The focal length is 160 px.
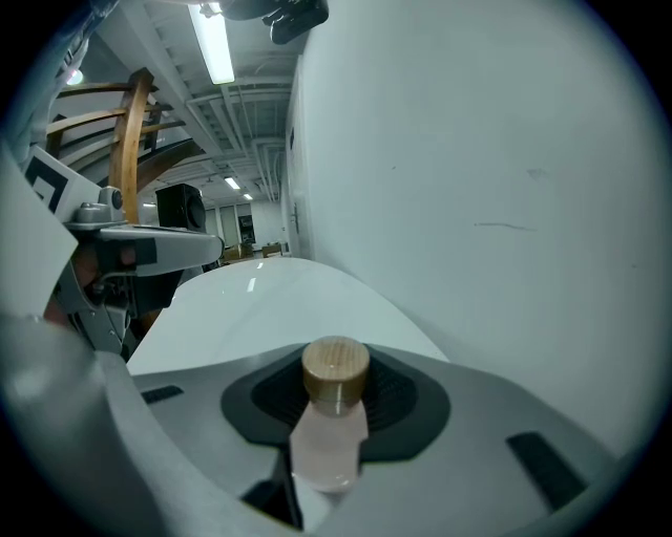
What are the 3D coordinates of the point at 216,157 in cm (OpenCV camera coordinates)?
(-144.6, -131.2, 140.9)

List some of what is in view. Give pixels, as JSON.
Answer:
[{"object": "cap", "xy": [336, 373]}]

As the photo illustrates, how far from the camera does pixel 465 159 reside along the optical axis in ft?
0.318

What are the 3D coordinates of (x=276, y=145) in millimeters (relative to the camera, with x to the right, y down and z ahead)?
(-605, -1218, 1302)

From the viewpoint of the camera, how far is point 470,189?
0.335ft

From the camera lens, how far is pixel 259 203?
356.9 cm

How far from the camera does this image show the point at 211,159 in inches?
56.40

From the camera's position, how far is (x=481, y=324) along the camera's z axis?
112 mm

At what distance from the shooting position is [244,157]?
1.556 meters

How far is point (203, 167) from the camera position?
155.8 centimetres

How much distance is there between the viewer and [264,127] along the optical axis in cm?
108.5
